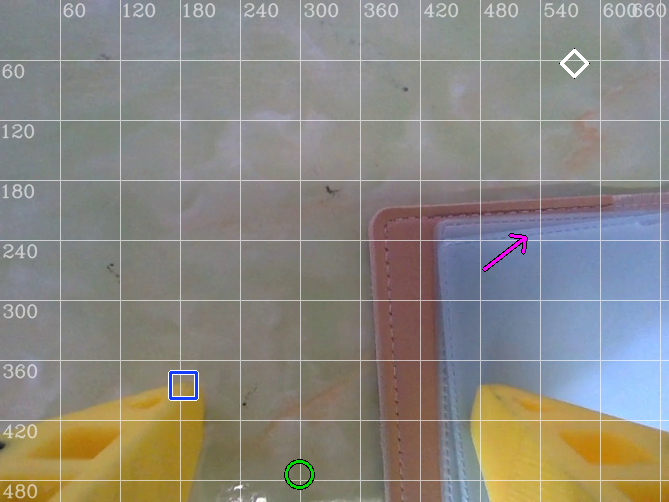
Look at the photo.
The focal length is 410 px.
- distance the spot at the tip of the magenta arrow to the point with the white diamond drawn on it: 5 centimetres
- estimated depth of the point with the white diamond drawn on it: 10 centimetres
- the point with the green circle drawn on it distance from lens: 10 centimetres
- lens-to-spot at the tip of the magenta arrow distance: 10 centimetres
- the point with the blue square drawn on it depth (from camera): 9 centimetres
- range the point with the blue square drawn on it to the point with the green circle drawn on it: 4 centimetres
